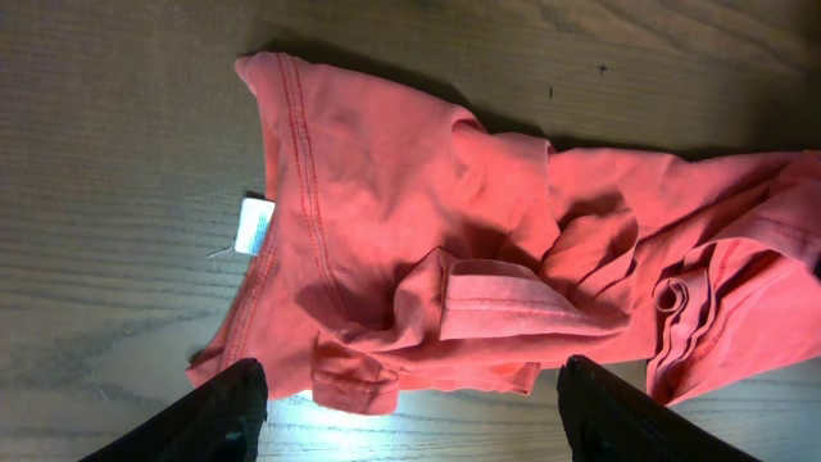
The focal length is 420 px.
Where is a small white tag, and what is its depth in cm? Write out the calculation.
Position in the image: (258, 209)
Opposite edges: (248, 253), (259, 198)
Apparent size = sqrt((259 - 248)^2 + (253 - 198)^2) = 56 px
Real size: about 3.2 cm
Depth = focal length * real size / apparent size = 420 * 3.2 / 56 = 24.0 cm
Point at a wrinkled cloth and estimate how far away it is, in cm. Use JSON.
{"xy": [449, 290], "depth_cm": 21.9}
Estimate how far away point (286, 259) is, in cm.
22.7
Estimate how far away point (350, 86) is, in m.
0.216
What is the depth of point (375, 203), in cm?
22.7
